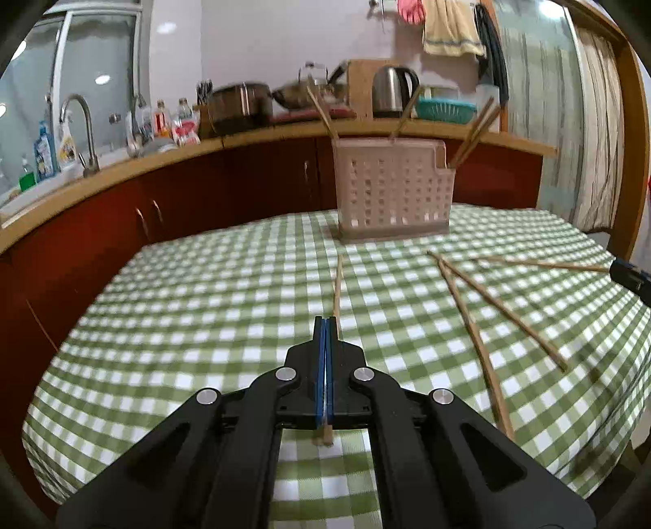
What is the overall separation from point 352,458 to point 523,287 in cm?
27.8

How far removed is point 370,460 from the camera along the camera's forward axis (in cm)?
11.7

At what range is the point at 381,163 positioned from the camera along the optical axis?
0.311 meters

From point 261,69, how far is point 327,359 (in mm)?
1554

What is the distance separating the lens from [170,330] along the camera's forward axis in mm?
226

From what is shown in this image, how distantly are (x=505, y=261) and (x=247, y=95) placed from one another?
102.9 cm

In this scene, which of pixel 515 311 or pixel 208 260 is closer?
pixel 515 311

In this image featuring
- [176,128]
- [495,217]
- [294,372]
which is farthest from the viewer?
[176,128]

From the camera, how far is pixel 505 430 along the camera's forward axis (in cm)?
10.5

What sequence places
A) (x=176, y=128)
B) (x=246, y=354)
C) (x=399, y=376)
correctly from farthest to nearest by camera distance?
(x=176, y=128) → (x=246, y=354) → (x=399, y=376)

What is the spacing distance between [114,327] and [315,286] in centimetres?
26.7

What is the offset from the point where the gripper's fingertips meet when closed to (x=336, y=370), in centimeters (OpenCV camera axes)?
(0.4, 0.4, -4.5)

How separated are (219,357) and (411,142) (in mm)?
338

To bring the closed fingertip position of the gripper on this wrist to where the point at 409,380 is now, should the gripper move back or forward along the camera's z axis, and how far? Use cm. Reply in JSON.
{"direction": "forward", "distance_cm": 3.5}

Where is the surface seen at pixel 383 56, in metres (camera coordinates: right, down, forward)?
(0.290, -1.023, 0.910)

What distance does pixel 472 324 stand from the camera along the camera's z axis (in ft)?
0.656

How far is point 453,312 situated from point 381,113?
2.696ft

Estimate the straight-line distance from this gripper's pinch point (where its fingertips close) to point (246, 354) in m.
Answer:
0.107

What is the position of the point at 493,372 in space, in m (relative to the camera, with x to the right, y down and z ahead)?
(0.131, 0.086, 0.149)

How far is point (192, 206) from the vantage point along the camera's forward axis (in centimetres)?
70.4

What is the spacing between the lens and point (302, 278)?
301 millimetres

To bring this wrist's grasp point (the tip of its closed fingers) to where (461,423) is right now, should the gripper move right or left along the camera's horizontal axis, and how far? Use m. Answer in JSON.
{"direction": "right", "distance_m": 0.038}

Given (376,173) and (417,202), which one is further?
(417,202)

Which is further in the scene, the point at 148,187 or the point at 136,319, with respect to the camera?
the point at 148,187

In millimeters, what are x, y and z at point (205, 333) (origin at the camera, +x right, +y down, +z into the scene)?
(-119, 71, 223)

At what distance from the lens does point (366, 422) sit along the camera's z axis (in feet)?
0.218

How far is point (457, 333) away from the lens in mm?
200
